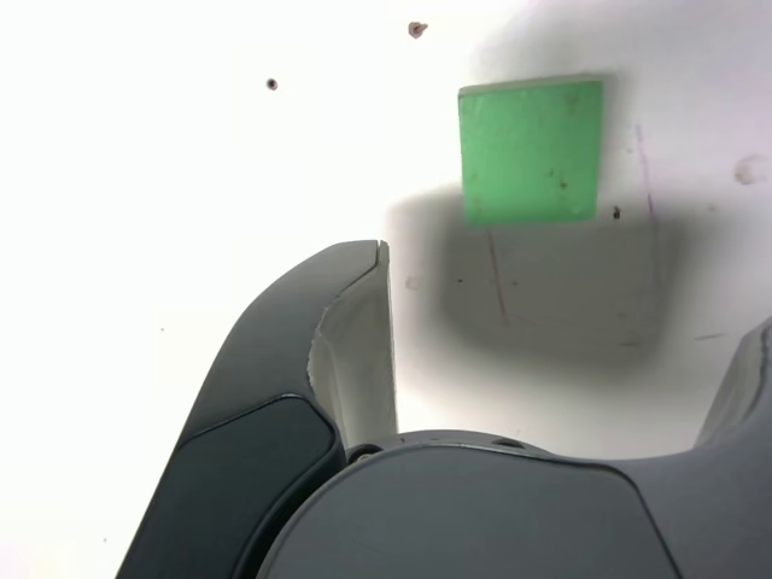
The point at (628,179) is 0 millimeters above the work surface.
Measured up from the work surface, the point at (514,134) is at 39 millimeters.
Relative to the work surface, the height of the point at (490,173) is 39 millimeters.
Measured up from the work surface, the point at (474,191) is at 39 millimeters.
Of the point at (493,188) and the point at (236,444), the point at (236,444) is higher.
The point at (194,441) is 141 millimeters above the work surface.
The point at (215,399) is 133 millimeters above the work surface.
